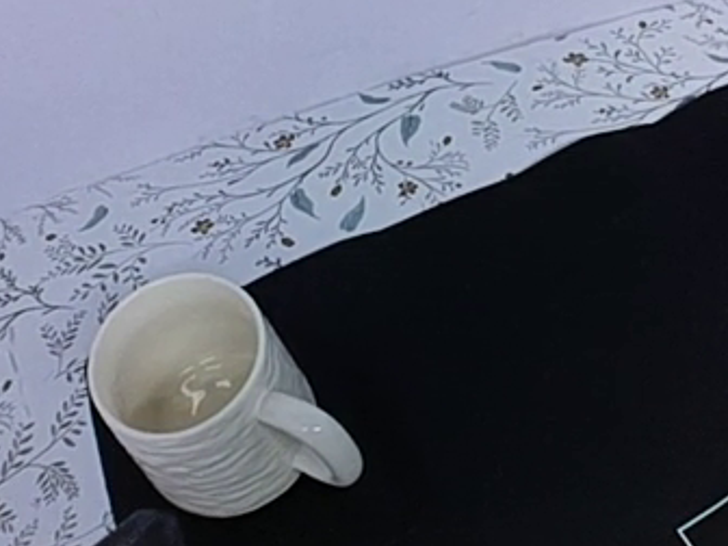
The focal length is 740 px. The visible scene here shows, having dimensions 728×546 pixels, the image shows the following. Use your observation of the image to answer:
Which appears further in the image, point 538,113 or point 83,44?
point 538,113

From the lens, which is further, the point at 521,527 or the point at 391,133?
the point at 391,133

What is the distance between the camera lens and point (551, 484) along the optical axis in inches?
13.65

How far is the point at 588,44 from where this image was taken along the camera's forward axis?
0.56m

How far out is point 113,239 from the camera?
507 millimetres

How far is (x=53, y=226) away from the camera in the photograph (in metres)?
0.53

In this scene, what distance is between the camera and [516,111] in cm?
52.2

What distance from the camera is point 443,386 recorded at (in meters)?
0.39

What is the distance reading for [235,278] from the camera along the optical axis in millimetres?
468

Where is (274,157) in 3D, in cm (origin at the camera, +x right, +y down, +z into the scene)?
(-6.6, -8.3, 53.2)

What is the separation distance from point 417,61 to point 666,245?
250 millimetres

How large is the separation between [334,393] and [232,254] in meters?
0.13

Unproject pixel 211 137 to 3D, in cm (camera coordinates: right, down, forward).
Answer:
(-11.9, -10.1, 55.5)

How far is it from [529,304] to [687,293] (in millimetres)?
93

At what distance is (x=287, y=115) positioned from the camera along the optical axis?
1.837 ft

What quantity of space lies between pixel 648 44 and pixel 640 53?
16 mm

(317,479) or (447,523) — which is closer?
(447,523)

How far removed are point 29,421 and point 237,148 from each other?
248 millimetres

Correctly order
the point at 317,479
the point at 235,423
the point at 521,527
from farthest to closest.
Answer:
the point at 317,479 → the point at 521,527 → the point at 235,423

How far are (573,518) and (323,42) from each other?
36.7cm

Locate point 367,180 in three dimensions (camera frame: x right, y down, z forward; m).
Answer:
(0.002, -0.062, 0.500)

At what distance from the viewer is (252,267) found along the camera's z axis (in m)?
0.47

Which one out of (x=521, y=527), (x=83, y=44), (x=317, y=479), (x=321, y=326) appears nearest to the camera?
(x=521, y=527)
